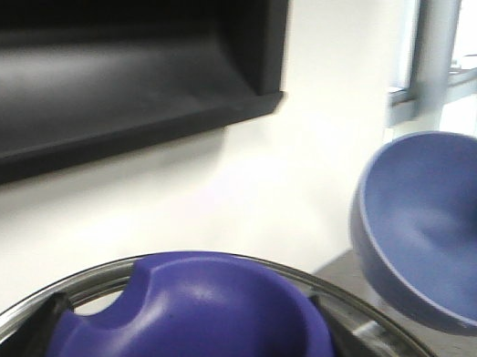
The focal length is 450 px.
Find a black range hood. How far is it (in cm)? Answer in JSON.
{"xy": [14, 90], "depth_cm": 32.8}
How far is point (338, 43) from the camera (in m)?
0.635
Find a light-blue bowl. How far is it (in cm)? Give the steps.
Pixel: (413, 225)
Edge pixels: (413, 135), (413, 319)
Span in pixels = 319 - 135 = 184 px
Actual span ≈ 12.8 cm
Depth = focal length · actual span / span in pixels = 450 · 12.8 / 184 = 31.3 cm
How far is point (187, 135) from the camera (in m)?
0.412
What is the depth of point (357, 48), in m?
0.669
